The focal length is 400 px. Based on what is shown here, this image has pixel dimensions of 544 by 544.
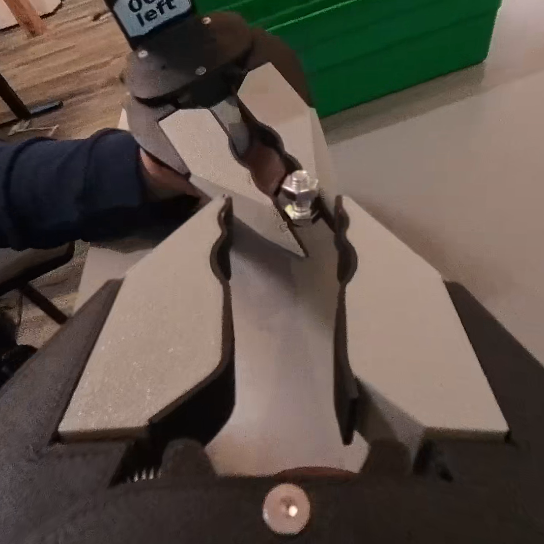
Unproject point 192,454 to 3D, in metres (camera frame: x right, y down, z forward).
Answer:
(-0.011, 0.026, 0.062)

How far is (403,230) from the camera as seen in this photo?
27.5cm

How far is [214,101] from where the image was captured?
8.21 inches

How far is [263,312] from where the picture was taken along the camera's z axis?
26.4 cm

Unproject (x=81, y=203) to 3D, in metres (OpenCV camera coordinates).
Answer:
(-0.159, -0.060, 0.334)

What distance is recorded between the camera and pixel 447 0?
319 millimetres

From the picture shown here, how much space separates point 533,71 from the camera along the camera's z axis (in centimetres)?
34.9

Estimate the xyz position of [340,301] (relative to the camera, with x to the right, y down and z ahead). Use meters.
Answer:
(0.016, 0.006, 0.090)

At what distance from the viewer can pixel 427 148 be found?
0.322 meters

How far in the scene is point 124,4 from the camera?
18.9 centimetres

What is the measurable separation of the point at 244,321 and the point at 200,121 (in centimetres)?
13.1

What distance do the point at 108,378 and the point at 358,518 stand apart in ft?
0.153

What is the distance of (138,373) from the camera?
7.4cm

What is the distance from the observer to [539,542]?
0.049m

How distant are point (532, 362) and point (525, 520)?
30 millimetres
